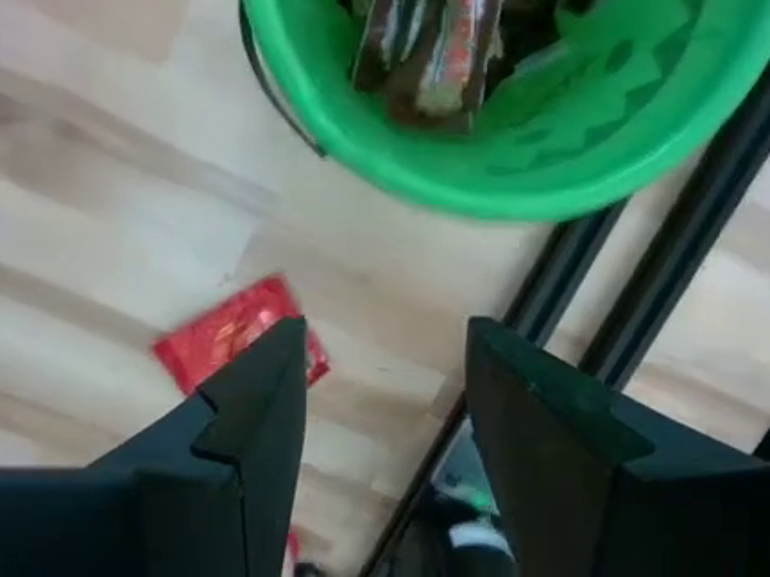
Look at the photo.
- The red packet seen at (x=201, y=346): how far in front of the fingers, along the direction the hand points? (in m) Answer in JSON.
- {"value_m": 0.194}
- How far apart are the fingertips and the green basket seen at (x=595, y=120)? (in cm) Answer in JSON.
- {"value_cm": 15.7}
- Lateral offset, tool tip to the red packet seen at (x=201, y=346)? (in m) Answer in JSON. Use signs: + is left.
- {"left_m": 0.092}
